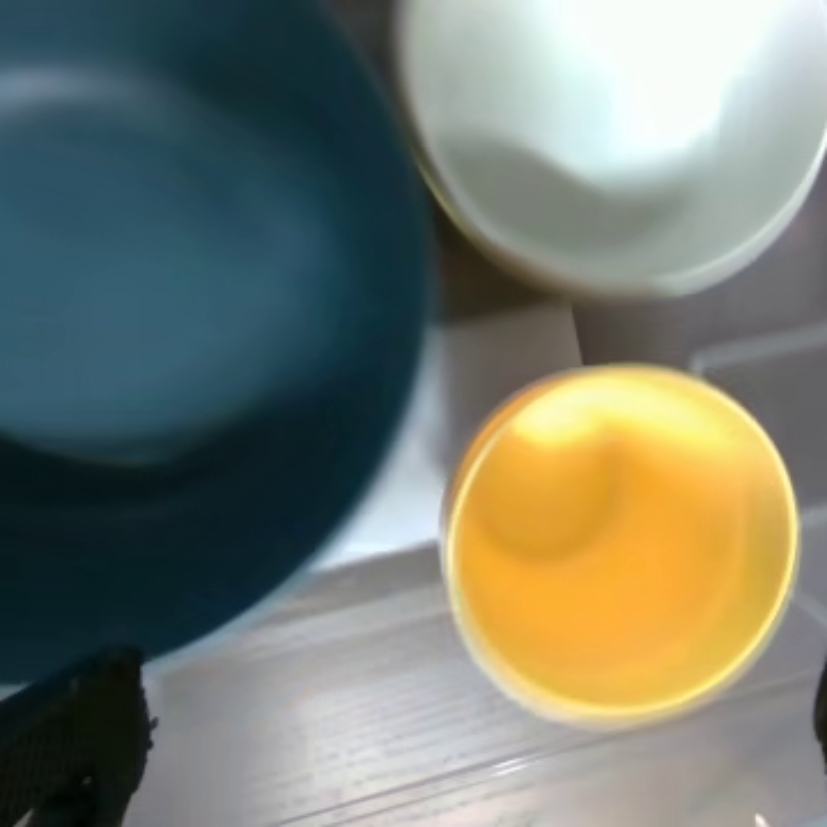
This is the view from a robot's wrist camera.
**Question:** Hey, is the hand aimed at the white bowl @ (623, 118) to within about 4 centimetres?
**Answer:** No.

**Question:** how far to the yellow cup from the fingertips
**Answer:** I estimate 13.8 centimetres.

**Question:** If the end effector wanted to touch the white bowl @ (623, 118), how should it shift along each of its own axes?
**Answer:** You'd move 5.1 centimetres to the right, 5.2 centimetres up and 18.6 centimetres forward.

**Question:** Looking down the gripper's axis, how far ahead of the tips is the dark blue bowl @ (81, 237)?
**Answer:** Roughly 13.5 centimetres.

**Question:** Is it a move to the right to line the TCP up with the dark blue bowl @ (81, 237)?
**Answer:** No.

